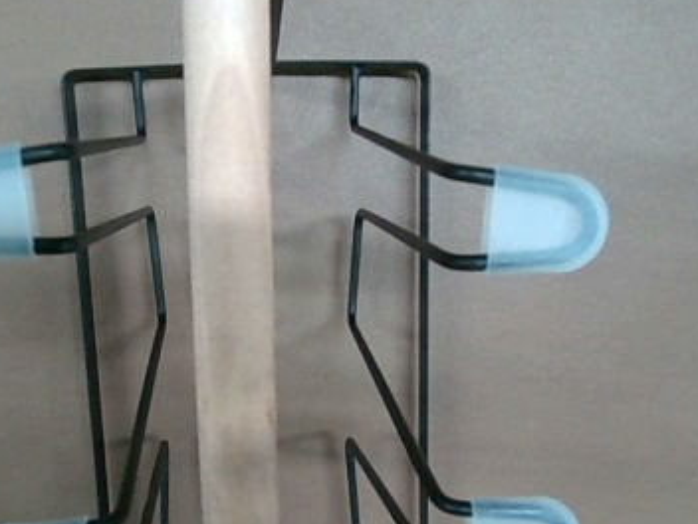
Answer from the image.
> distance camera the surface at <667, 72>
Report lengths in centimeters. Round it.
31 centimeters
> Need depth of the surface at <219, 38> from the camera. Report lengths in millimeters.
118 millimeters
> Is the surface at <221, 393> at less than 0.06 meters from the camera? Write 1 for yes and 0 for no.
0
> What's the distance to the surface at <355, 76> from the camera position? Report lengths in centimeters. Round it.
29 centimeters
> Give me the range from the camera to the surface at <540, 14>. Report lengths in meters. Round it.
0.30 meters
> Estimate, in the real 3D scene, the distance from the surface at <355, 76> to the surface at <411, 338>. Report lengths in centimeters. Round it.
10 centimeters
